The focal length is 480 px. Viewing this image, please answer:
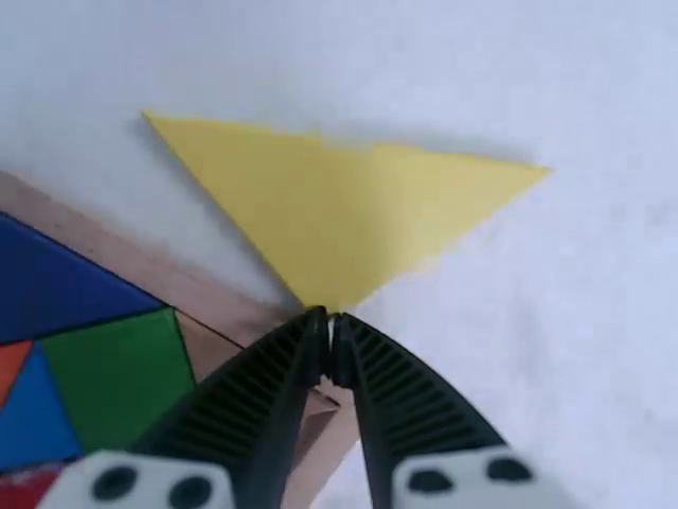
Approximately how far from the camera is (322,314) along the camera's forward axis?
132 mm

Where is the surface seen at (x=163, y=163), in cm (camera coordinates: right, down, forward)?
(-5.0, -2.5, 14.3)

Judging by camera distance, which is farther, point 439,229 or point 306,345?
point 439,229

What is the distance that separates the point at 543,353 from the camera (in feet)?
0.477

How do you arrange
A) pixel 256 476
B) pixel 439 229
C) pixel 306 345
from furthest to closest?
1. pixel 439 229
2. pixel 306 345
3. pixel 256 476

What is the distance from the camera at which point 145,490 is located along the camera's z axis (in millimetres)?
72

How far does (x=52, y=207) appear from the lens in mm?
140

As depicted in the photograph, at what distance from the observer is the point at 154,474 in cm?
7.5

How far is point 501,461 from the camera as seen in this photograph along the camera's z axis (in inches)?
3.09

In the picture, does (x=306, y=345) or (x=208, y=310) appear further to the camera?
(x=208, y=310)

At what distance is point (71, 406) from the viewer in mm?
146

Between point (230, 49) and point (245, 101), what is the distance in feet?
0.047

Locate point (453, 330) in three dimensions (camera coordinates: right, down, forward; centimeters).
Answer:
(3.7, 2.5, 14.6)

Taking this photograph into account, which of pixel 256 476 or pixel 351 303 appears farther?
pixel 351 303

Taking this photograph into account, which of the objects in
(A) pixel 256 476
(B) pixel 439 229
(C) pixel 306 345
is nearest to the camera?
(A) pixel 256 476

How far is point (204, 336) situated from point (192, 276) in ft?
0.061

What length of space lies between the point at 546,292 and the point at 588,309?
0.014 meters

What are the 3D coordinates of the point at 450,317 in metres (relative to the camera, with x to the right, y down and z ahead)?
(0.035, 0.021, 0.145)

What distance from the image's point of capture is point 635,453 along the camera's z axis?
0.497 ft

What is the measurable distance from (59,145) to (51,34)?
33mm

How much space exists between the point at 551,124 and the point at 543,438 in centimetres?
9.5

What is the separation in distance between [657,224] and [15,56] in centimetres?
19.3

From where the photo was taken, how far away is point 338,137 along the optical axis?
0.138m
